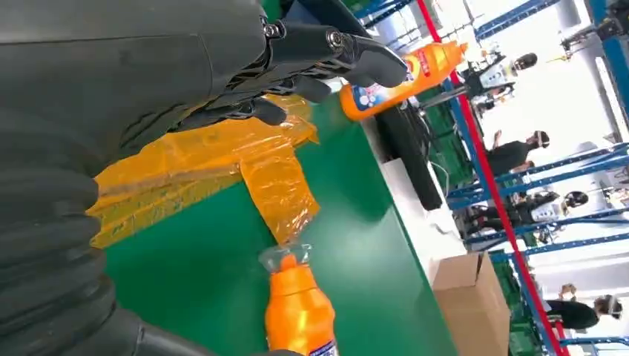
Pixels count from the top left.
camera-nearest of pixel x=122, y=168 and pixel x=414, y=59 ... Pixel x=122, y=168.
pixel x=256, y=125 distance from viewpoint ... 468 mm.
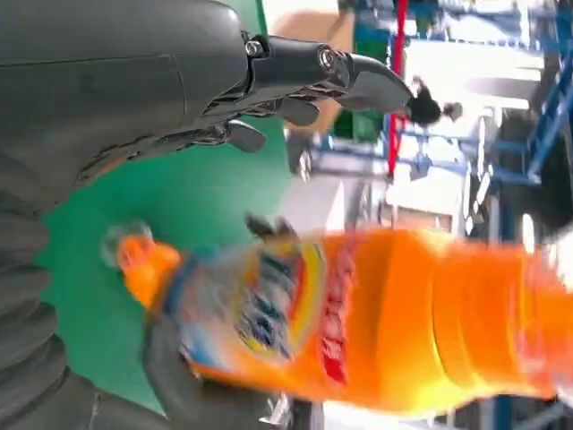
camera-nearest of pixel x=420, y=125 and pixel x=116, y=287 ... Pixel x=116, y=287.
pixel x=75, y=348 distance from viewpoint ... 471 mm.
